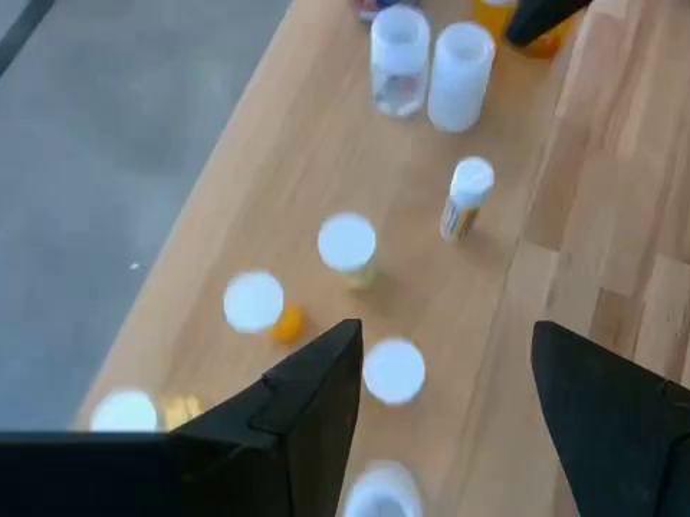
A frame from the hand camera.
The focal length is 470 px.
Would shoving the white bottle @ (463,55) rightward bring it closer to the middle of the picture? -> no
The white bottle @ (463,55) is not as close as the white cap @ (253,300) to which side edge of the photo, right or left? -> left
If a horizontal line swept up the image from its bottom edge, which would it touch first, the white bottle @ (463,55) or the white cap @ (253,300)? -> the white cap
